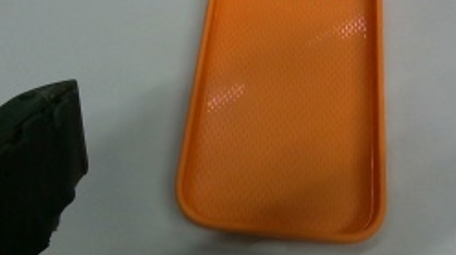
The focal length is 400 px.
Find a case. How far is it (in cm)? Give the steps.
Pixel: (287, 74)
Edges: (200, 63), (383, 80)
Apparent size = √((383 − 200)² + (80 − 63)²) = 184 px
Actual size ≈ 7.6 cm
Depth = focal length × actual size / apparent size = 400 × 7.6 / 184 = 16.5 cm
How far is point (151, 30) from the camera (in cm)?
18.4
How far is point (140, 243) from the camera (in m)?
0.145
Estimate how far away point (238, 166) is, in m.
0.154
